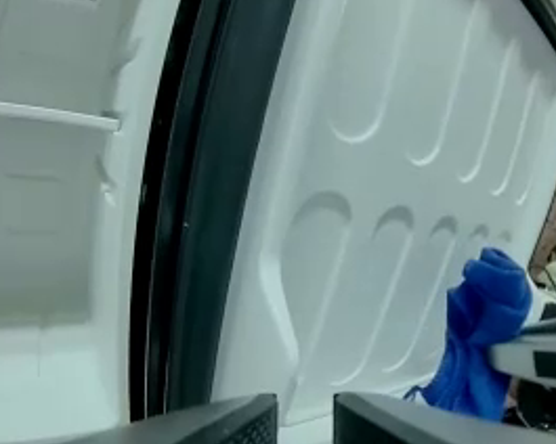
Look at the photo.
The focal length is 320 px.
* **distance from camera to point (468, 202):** 0.240m
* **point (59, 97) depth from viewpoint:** 0.277m
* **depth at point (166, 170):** 0.132m
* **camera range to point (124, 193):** 0.165m
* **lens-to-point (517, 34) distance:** 0.204m
